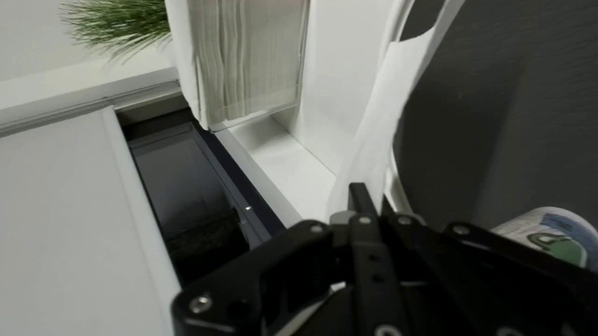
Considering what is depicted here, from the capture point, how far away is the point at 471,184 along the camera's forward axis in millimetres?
323

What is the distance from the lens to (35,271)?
573 mm

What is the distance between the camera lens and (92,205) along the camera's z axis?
0.70 m

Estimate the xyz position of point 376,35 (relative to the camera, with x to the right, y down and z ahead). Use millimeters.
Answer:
(87, -154, 393)

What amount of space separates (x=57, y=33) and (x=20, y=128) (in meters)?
0.34

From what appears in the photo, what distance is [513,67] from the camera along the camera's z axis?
25.1cm

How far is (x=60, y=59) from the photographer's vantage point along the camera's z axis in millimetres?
1118

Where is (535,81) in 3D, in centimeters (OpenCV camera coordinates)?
(16.5, -6.2, 24.2)

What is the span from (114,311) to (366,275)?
1.754ft

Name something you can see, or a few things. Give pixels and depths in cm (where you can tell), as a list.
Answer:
- napkin holder (248, 56): 50.8 cm
- sheet (373, 144)
- patterned cup (558, 236): 24.7 cm

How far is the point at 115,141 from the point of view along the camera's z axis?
0.89 meters

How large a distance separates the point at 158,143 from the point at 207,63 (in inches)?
30.81

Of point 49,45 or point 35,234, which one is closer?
point 35,234

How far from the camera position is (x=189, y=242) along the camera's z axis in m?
1.03

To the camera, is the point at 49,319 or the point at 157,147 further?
the point at 157,147

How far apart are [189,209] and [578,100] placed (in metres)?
1.08

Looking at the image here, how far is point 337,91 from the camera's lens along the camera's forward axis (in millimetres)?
491

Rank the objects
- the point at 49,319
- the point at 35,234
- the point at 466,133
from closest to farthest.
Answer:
the point at 466,133 → the point at 49,319 → the point at 35,234
